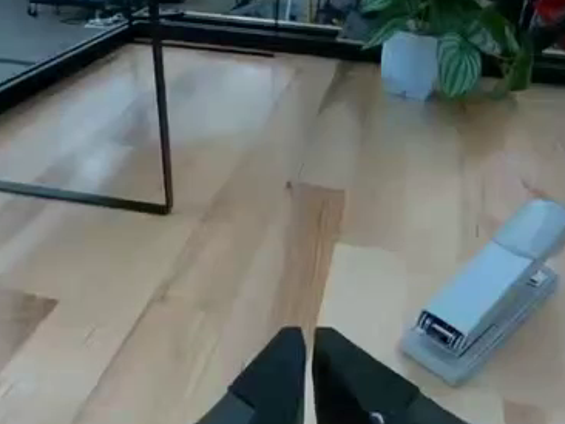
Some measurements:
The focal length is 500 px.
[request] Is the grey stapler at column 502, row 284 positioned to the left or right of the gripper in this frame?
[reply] Right.
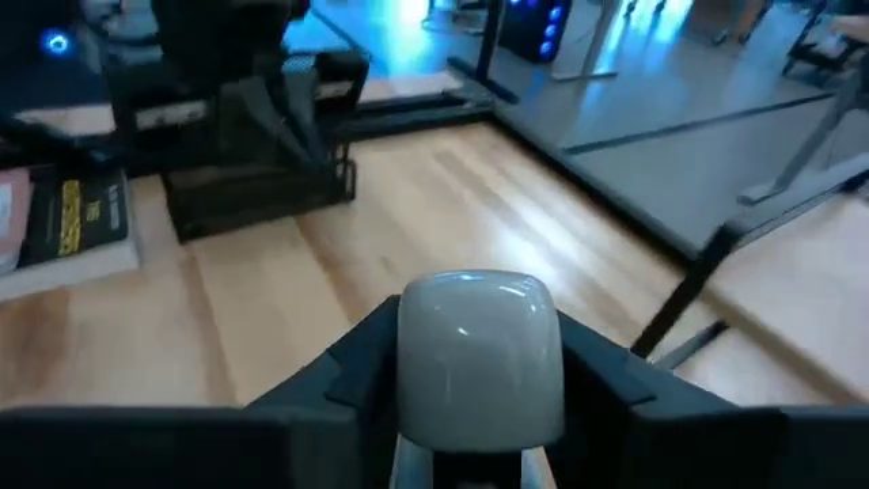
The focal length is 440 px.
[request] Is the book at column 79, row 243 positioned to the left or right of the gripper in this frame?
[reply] Left.
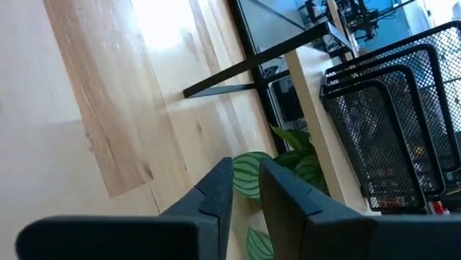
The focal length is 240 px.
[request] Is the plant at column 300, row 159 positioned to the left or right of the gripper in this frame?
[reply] Right.
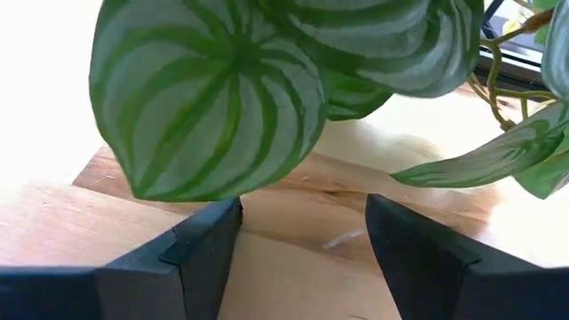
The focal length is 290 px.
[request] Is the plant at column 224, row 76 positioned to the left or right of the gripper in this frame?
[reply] Left.
